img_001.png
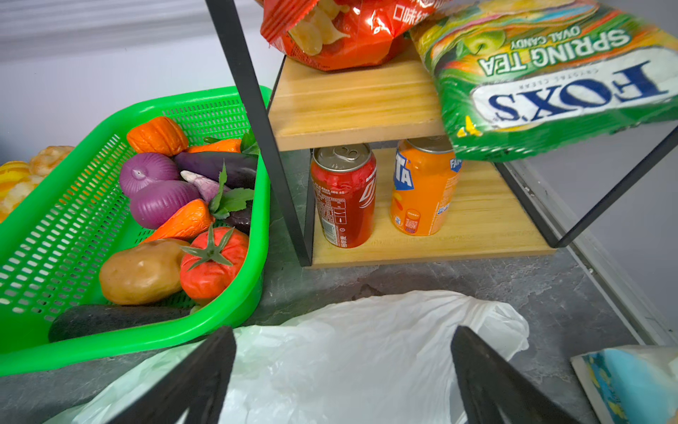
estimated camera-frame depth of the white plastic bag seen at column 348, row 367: 0.161 m
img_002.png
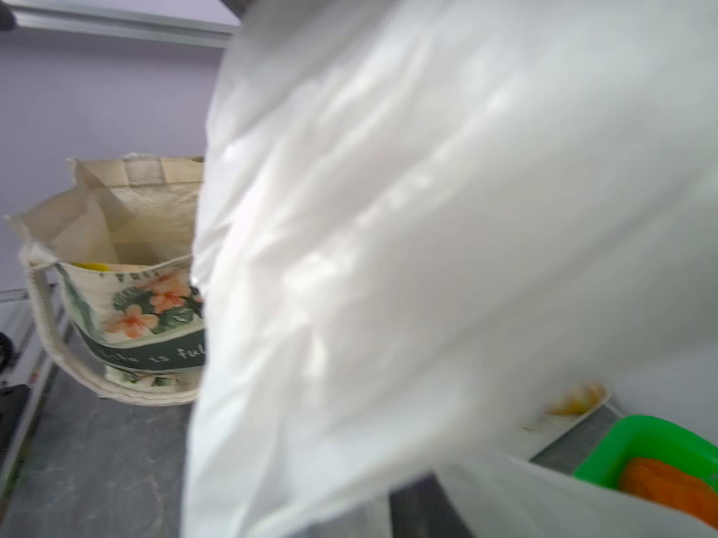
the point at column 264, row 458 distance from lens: 0.064 m
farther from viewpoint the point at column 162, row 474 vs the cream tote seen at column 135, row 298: the point at column 162, row 474
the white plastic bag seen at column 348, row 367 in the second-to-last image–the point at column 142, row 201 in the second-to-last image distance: 0.294 m
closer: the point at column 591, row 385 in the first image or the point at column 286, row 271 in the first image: the point at column 591, row 385 in the first image
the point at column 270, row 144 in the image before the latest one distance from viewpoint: 0.155 m
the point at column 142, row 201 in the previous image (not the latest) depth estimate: 0.285 m
